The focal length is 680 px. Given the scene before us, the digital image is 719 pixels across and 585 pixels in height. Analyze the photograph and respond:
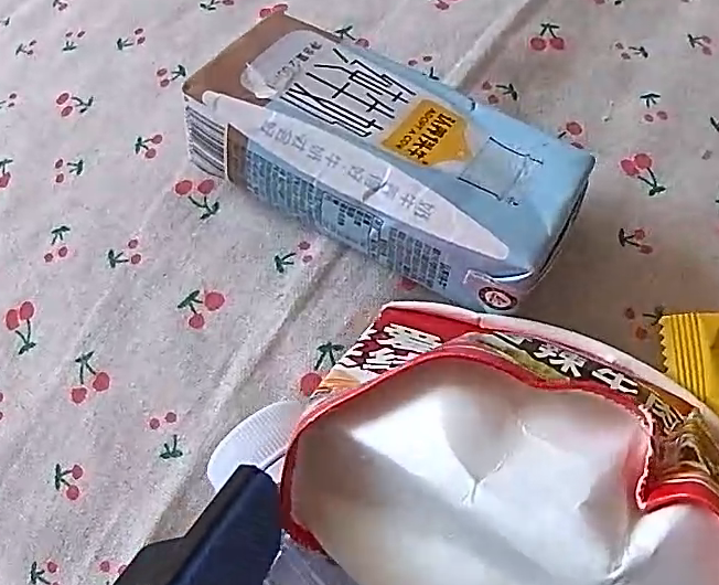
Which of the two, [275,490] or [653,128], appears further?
[653,128]

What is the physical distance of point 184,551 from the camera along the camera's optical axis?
9.3cm

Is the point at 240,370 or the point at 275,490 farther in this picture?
the point at 240,370

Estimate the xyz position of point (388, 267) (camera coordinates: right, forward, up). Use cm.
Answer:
(0.9, 20.8, 0.8)

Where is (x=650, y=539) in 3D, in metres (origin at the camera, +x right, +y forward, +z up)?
(0.044, 0.094, -0.039)

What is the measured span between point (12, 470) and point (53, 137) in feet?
0.408

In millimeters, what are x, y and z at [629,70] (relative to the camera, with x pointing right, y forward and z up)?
(101, 239, 88)

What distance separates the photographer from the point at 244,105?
193mm

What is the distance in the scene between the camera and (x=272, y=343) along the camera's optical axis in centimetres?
20.0

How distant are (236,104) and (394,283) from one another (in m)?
0.071

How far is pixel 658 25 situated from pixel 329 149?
0.525 ft

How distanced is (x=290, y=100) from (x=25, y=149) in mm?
124

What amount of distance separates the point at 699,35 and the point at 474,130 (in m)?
0.132

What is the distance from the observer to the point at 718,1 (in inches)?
10.00

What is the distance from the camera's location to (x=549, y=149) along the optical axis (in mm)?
190

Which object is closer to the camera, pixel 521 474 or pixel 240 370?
pixel 521 474

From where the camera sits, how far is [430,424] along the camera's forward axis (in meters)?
0.117

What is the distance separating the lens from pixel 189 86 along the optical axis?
19.5cm

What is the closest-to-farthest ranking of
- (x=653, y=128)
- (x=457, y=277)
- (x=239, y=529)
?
(x=239, y=529)
(x=457, y=277)
(x=653, y=128)

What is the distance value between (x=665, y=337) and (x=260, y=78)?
14.2 cm

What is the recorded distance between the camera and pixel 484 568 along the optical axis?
0.359ft

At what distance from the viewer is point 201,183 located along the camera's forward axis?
0.745 ft

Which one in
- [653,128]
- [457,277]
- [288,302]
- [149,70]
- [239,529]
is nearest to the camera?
[239,529]
